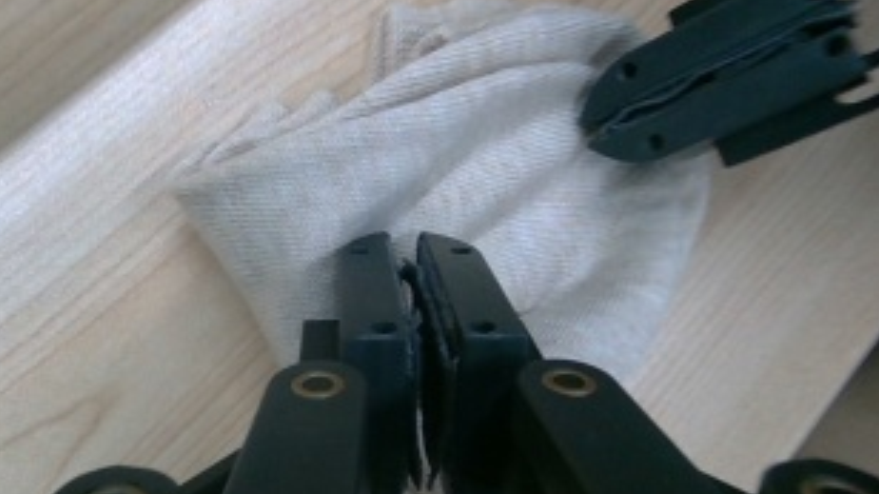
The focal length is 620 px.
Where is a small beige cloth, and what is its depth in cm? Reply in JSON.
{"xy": [449, 155], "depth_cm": 10.1}
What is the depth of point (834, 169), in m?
0.159
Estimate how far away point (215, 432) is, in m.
0.118
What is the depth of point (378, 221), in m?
0.099
